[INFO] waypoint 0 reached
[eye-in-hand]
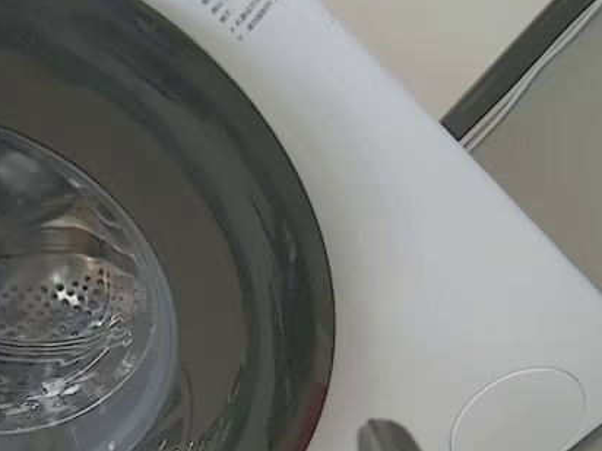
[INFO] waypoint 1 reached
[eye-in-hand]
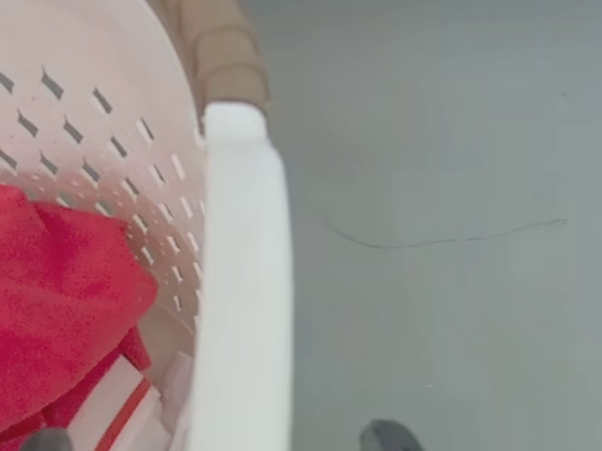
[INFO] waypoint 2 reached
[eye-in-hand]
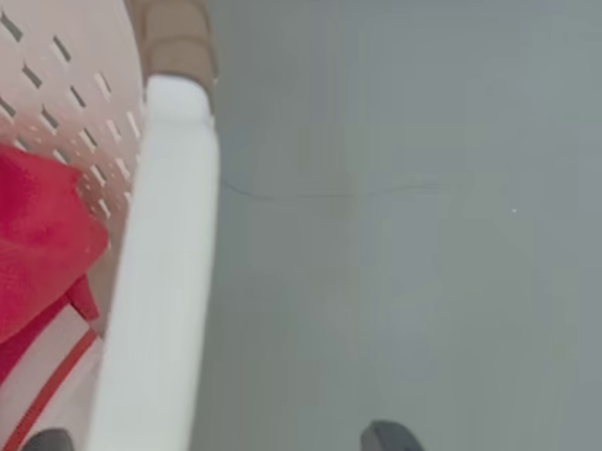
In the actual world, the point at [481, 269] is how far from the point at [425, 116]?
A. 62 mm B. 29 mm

A. 62 mm

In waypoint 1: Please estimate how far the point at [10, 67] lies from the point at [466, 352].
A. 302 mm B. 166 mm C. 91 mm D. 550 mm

B. 166 mm

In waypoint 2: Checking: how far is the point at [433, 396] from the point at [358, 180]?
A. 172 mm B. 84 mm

B. 84 mm

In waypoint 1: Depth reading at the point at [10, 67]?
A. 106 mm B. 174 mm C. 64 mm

B. 174 mm

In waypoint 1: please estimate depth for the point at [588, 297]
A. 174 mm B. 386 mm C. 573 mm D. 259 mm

D. 259 mm

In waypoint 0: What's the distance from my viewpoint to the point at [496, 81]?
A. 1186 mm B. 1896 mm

A. 1186 mm

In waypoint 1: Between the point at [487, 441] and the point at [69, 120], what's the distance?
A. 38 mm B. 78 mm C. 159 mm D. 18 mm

C. 159 mm

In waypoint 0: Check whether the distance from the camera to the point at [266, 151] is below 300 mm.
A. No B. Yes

A. No

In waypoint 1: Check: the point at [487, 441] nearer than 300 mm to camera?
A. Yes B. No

A. Yes

